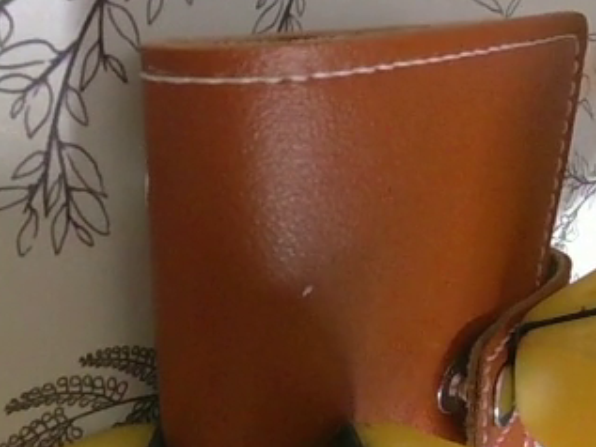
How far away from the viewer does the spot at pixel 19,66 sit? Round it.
0.07 meters.

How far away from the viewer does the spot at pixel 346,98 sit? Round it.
0.08 meters.

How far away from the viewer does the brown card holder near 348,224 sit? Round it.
0.08 meters.

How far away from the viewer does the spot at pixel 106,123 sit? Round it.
0.08 meters.

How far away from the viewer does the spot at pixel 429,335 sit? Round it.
0.10 meters.

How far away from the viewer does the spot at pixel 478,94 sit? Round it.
0.09 meters.

